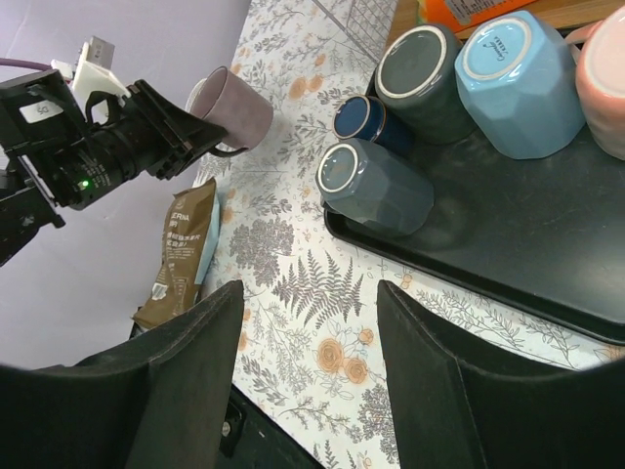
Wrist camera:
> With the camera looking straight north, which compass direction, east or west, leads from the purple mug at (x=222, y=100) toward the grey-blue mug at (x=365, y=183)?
east
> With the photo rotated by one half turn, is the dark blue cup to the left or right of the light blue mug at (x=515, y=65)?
right
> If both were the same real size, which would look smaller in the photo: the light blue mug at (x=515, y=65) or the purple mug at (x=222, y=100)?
the purple mug
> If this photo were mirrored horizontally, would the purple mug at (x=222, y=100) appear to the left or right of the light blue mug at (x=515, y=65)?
right
